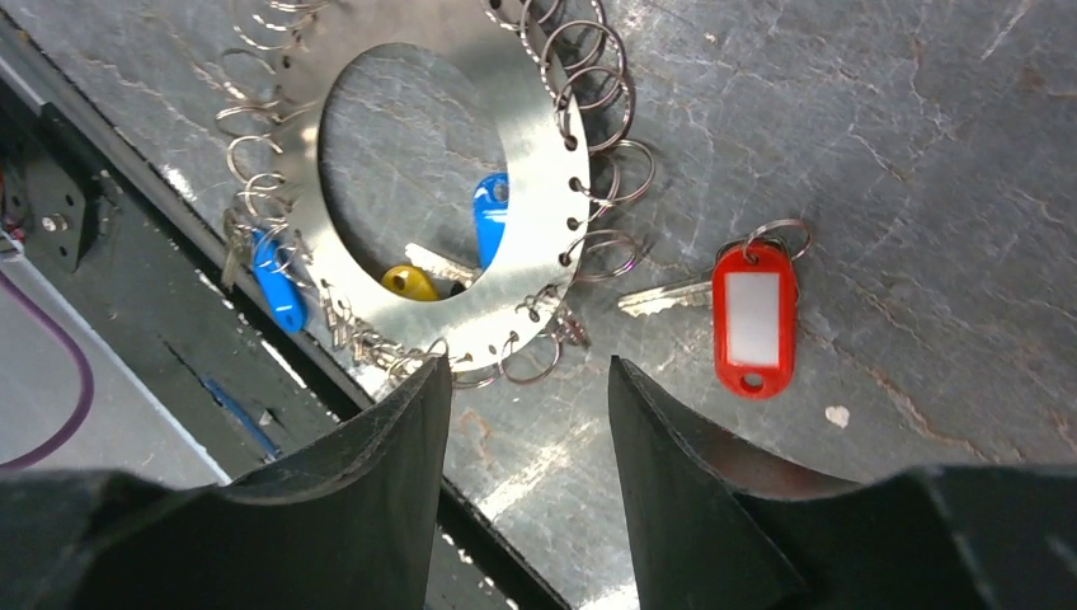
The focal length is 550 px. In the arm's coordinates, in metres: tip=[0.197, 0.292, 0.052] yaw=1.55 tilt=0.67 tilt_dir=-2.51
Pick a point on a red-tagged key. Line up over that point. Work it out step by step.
Red-tagged key: pixel (753, 280)
Where the gripper would land: (585, 316)
Gap right in the picture ~ 0.052 m
Gap up in the picture ~ 0.021 m
Picture right, in the arm's axes = (cos(yaw), sin(yaw)) = (cos(1.55), sin(1.55)) = (0.021, 1.000)
Picture up, in the arm's axes = (-sin(yaw), cos(yaw)) = (-1.000, 0.021)
Move = gap right * picture right + gap up * picture up = 0.052 * (0.021, 1.000) + 0.021 * (-1.000, 0.021) = (-0.020, 0.052) m
Goal = tip + move = (0.197, 0.292) + (-0.020, 0.052) = (0.177, 0.344) m
Length of the move = sqrt((-0.020)**2 + 0.052**2) = 0.056 m
Lined up before moving (within 0.02 m)? 0.056 >= 0.02, so no
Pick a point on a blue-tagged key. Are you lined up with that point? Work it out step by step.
Blue-tagged key: pixel (278, 289)
Where the gripper would land: (585, 316)
Gap right in the picture ~ -0.145 m
Gap up in the picture ~ -0.010 m (measured in the arm's xy plane; from this camera angle, the point appears above the landing spot)
Picture right, in the arm's axes = (cos(yaw), sin(yaw)) = (cos(1.55), sin(1.55)) = (0.021, 1.000)
Picture up, in the arm's axes = (-sin(yaw), cos(yaw)) = (-1.000, 0.021)
Move = gap right * picture right + gap up * picture up = -0.145 * (0.021, 1.000) + (-0.010) * (-1.000, 0.021) = (0.007, -0.145) m
Goal = tip + move = (0.197, 0.292) + (0.007, -0.145) = (0.204, 0.147) m
Length of the move = sqrt(0.007**2 + (-0.145)**2) = 0.145 m
Lined up (within 0.02 m)? 0.145 >= 0.02, so no
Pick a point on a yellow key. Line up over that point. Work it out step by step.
Yellow key: pixel (405, 280)
Where the gripper would land: (585, 316)
Gap right in the picture ~ -0.073 m
Gap up in the picture ~ 0.003 m
Picture right, in the arm's axes = (cos(yaw), sin(yaw)) = (cos(1.55), sin(1.55)) = (0.021, 1.000)
Picture up, in the arm's axes = (-sin(yaw), cos(yaw)) = (-1.000, 0.021)
Move = gap right * picture right + gap up * picture up = -0.073 * (0.021, 1.000) + 0.003 * (-1.000, 0.021) = (-0.005, -0.073) m
Goal = tip + move = (0.197, 0.292) + (-0.005, -0.073) = (0.192, 0.219) m
Length of the move = sqrt((-0.005)**2 + (-0.073)**2) = 0.073 m
Lined up before moving (within 0.02 m)? 0.073 >= 0.02, so no
